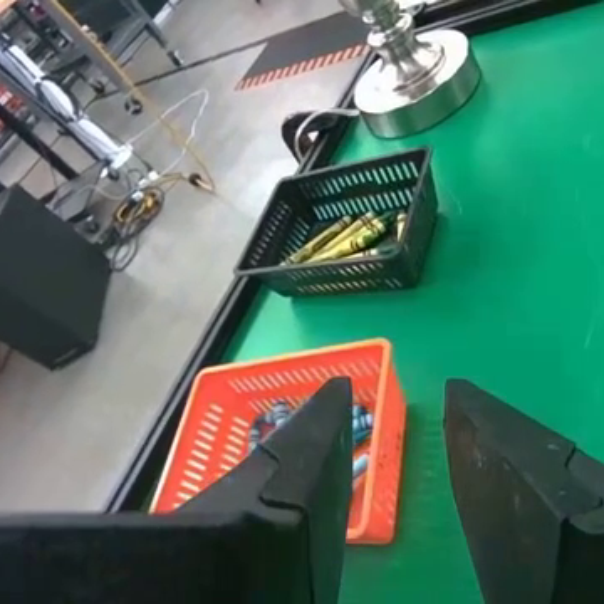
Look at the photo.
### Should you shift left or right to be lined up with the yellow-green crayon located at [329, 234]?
left

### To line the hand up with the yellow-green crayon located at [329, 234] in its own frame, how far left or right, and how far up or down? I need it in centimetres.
3.0 to the left, then 4.8 down

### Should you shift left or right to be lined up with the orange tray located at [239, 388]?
left

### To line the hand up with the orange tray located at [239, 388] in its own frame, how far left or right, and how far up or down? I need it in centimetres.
9.0 to the left, then 13.0 down

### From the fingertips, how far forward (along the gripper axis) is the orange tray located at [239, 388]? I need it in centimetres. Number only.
24.4

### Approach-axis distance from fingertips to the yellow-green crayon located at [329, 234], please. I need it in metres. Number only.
0.376

